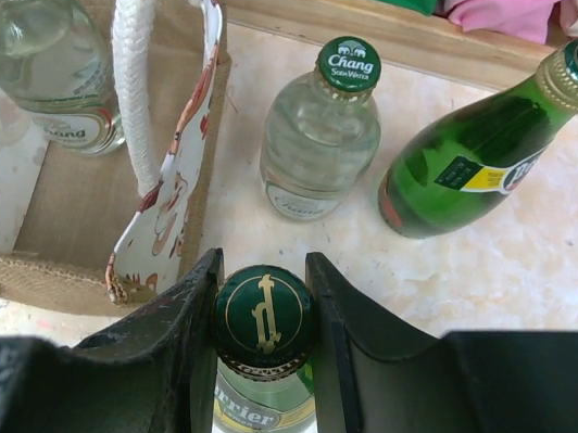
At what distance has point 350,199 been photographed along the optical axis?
340mm

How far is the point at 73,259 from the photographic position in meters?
0.300

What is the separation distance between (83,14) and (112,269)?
15.9 centimetres

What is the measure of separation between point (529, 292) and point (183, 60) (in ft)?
1.107

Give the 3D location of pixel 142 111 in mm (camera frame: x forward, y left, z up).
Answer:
(127, 44, 32)

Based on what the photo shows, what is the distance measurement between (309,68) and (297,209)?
0.154m

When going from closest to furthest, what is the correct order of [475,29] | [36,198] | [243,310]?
[243,310], [36,198], [475,29]

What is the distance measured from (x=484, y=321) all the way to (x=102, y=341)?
0.313 metres

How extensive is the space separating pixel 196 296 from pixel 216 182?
0.235m

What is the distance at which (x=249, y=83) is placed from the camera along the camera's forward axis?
0.357 m

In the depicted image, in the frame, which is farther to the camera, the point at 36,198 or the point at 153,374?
the point at 36,198

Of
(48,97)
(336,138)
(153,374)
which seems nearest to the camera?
(153,374)

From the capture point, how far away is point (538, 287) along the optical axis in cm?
33.7

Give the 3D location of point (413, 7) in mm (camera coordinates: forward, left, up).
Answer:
(332, -98, 166)

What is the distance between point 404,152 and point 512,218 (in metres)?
0.135

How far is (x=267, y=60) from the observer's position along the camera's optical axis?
0.365 metres

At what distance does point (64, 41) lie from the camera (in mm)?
220

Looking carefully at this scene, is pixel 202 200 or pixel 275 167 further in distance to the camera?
pixel 202 200

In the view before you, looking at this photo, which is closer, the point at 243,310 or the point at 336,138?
the point at 243,310

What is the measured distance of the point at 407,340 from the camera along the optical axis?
7.6cm

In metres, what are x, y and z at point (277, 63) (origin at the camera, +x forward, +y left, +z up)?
(0.365, 0.010, 0.133)

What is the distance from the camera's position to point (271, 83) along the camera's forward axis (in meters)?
0.359

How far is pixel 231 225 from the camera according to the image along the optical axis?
323 mm
